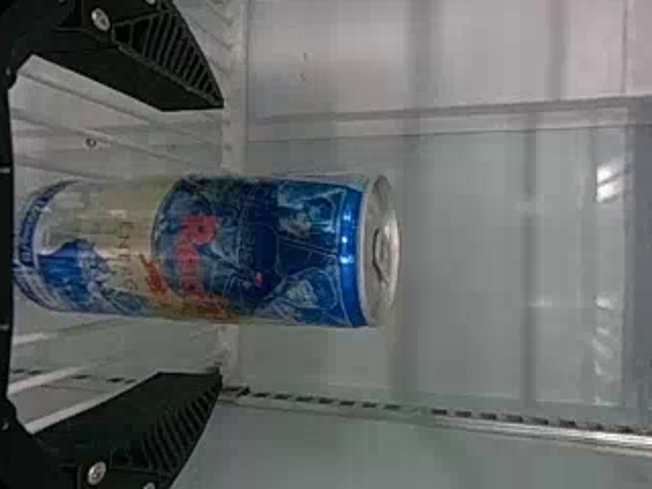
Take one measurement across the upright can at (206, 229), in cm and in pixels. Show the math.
Actual size ≈ 4.6 cm
Edge pixels: (206, 176), (206, 316)
Apparent size = 316 - 176 = 140 px
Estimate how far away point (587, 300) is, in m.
0.27
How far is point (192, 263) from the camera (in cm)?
13.5
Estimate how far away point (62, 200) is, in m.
0.15
